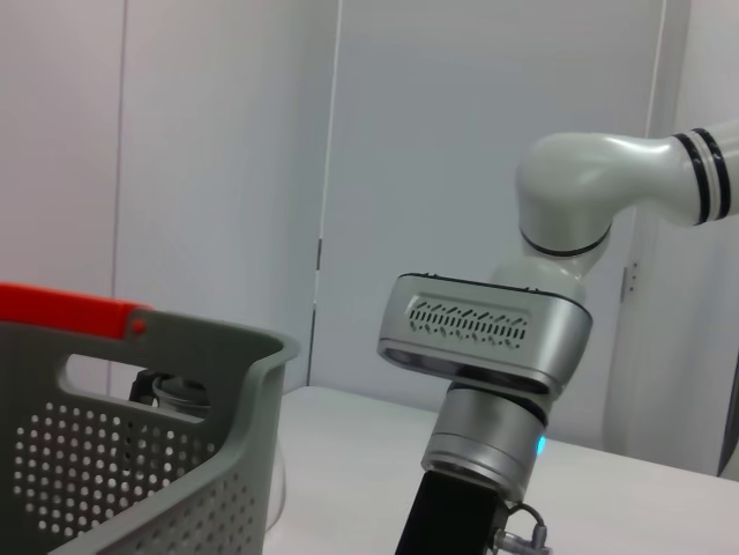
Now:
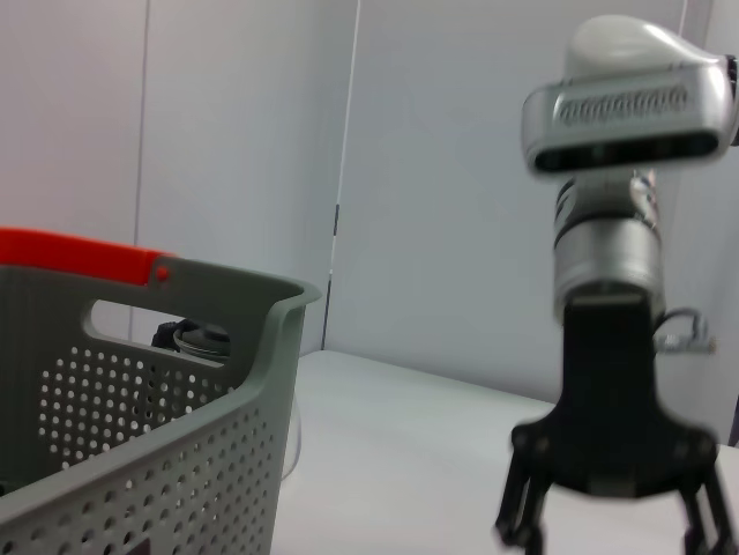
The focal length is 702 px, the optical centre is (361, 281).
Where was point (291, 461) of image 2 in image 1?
[276, 512]
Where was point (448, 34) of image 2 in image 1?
[426, 69]
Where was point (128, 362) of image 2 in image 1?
[105, 418]
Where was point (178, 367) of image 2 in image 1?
[156, 422]
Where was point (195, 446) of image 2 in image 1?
[172, 522]
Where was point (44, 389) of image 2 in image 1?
[19, 446]
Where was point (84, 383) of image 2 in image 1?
[60, 439]
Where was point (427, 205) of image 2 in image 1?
[410, 238]
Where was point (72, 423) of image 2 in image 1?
[48, 481]
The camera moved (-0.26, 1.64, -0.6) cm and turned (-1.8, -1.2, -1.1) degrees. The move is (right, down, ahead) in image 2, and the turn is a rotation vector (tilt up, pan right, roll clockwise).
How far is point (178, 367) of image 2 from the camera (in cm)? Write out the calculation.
Match in image 1: (156, 422)
Lens distortion: small
Corrected for the turn = (156, 422) rotated by (1.8, 1.2, 1.1) degrees = (171, 395)
Parallax in y = 395 - 367 = 28 px
Pixels from centre = 395 - 281 = 114 px
Depth = (focal length * move down - pixels from centre * move ahead) / parallax = (702 * 1.64 - 114 * (-0.6)) / 28 = (1151.28 - (-68.4)) / 28 = 1219.68 / 28 = 43.6 cm
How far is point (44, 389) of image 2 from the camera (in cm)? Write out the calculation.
Match in image 1: (19, 446)
Lens distortion: small
Corrected for the turn = (19, 446) rotated by (1.8, 1.2, 1.1) degrees = (36, 415)
Parallax in y = 415 - 389 = 26 px
Pixels from centre = 415 - 281 = 134 px
Depth = (focal length * move down - pixels from centre * move ahead) / parallax = (702 * 1.64 - 134 * (-0.6)) / 26 = (1151.28 - (-80.4)) / 26 = 1231.68 / 26 = 47.4 cm
